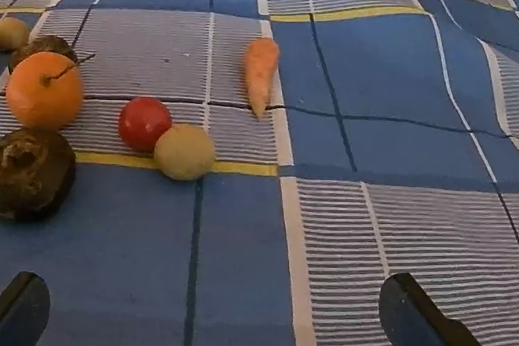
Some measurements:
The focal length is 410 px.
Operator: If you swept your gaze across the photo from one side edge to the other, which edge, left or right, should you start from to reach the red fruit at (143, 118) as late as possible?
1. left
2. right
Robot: 2.
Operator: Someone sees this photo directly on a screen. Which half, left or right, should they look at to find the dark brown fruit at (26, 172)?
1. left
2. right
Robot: 1.
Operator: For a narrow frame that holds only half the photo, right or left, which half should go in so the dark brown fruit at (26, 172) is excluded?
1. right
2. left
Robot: 1.
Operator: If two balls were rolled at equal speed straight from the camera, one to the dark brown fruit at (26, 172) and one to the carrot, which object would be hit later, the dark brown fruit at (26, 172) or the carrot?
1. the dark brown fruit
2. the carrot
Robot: 2.
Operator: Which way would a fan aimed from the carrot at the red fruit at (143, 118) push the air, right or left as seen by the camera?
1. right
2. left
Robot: 2.
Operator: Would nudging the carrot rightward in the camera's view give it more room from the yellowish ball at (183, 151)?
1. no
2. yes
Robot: 2.
